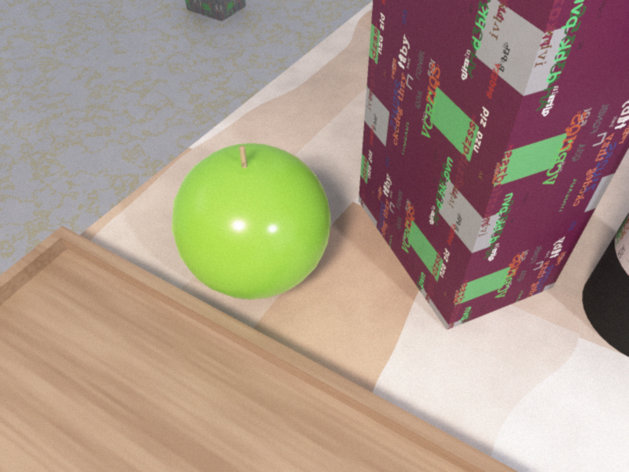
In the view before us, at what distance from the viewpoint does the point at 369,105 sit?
25.7 centimetres

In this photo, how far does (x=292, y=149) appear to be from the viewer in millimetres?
344

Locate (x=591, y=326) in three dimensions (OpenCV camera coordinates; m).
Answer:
(0.131, 0.043, 0.254)

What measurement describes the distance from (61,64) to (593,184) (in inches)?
82.76

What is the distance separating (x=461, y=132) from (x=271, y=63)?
185.3 cm

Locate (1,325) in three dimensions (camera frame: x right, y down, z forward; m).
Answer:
(-0.149, 0.042, 0.254)

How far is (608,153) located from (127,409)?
0.711ft

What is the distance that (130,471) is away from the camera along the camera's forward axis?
20.9cm

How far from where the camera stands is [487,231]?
20.3 centimetres

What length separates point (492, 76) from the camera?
167mm

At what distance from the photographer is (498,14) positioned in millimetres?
156

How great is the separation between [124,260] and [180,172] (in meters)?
0.081

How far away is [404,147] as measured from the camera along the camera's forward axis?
0.776 ft

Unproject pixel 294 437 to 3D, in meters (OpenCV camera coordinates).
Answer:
(-0.008, 0.082, 0.217)

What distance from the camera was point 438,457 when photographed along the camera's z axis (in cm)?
21.2

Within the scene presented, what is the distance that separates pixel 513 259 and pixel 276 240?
0.332ft

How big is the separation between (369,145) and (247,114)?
0.128 meters

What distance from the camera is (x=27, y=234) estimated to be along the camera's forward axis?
1.393m

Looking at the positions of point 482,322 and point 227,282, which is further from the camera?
point 482,322
